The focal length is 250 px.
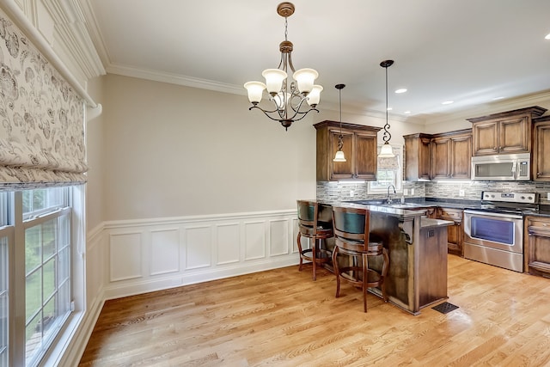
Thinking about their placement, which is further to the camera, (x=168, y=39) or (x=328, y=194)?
(x=328, y=194)

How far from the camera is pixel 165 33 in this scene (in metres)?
2.37

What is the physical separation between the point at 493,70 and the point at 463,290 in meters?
2.85

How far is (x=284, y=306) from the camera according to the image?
282 centimetres

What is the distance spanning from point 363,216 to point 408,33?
182 cm

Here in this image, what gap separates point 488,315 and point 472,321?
0.93 ft

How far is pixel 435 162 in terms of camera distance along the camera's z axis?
543cm

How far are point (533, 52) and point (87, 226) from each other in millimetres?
4925

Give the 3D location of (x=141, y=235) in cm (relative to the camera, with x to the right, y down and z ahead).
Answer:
(-172, 66, 319)

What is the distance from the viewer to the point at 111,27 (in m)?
2.28

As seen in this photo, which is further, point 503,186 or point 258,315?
point 503,186

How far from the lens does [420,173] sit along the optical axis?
5355mm

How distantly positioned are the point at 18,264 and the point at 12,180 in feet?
2.19

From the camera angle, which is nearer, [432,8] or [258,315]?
[432,8]

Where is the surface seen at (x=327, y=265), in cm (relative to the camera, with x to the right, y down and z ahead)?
(85, 132, 401)

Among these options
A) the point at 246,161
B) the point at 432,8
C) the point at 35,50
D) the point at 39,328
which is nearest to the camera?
the point at 35,50

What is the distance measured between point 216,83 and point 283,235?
8.36ft

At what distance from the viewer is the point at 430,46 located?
2.61 m

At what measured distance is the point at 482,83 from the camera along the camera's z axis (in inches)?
143

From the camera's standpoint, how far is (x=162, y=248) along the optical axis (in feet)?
10.8

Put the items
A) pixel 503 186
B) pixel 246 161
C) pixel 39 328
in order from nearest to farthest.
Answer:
1. pixel 39 328
2. pixel 246 161
3. pixel 503 186

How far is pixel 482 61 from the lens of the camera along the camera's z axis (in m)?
2.94

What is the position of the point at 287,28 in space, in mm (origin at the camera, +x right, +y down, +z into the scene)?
(114, -1420, 2281)
